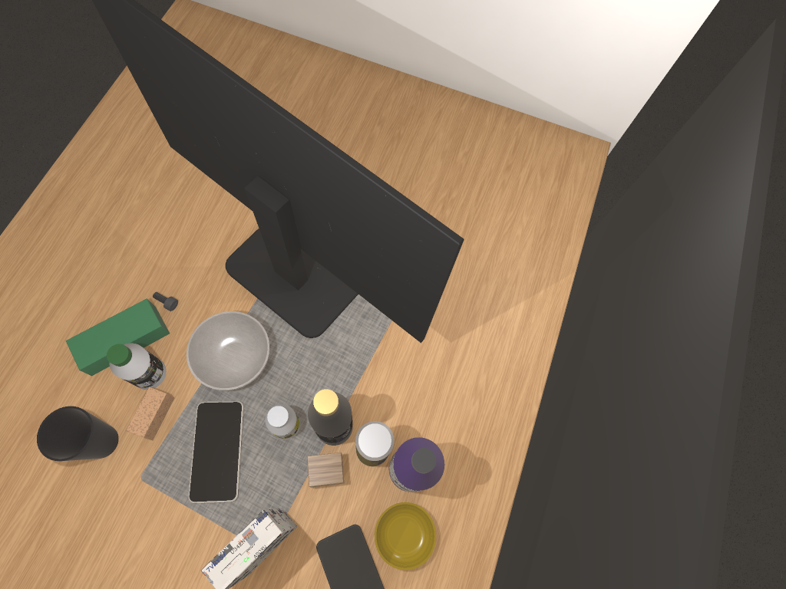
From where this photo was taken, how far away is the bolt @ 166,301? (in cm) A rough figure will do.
90 cm.
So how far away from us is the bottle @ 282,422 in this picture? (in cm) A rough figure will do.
77 cm.
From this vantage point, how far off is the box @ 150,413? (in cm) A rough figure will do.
81 cm.
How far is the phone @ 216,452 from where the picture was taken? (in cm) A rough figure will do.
83 cm.
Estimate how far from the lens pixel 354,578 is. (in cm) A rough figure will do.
78 cm.
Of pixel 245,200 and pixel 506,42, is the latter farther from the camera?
Yes.
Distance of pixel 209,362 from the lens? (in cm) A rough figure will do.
88 cm.
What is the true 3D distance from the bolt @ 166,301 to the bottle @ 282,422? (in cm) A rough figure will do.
31 cm.
